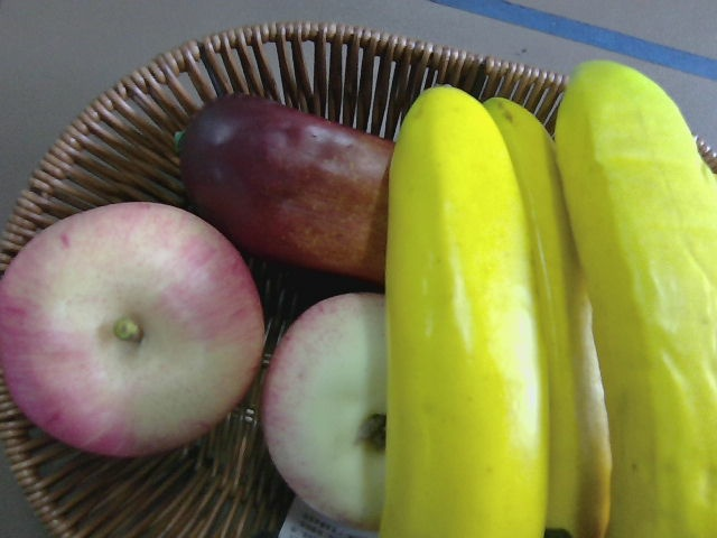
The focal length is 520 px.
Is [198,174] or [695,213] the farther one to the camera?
[198,174]

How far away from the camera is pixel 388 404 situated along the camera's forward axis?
140 mm

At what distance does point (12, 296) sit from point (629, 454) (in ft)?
0.550

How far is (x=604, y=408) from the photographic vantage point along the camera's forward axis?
5.59 inches

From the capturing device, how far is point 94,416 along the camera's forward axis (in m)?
0.146

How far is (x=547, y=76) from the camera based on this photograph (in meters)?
0.200

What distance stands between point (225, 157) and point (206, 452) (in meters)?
0.125

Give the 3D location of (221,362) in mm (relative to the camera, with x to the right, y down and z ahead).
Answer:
(-42, 29, 158)

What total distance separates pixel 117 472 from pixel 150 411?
7.4 centimetres

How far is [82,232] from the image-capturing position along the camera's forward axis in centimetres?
14.9

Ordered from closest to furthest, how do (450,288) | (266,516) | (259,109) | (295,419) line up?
(450,288) < (295,419) < (259,109) < (266,516)

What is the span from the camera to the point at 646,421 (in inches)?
4.75

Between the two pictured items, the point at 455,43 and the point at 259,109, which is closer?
the point at 259,109

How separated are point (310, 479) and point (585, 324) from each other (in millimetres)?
91

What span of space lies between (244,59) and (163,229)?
82 mm

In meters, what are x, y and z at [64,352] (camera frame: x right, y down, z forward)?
(-0.082, 0.024, 0.143)

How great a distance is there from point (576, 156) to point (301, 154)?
0.087 m

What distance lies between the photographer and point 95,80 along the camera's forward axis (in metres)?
0.235

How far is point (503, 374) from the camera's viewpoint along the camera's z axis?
0.124 metres

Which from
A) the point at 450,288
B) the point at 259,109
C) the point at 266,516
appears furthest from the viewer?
the point at 266,516

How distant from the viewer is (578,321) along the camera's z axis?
0.480ft

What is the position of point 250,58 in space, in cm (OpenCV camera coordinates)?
(-4.2, -8.0, 20.0)

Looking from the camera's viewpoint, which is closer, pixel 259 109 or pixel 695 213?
pixel 695 213
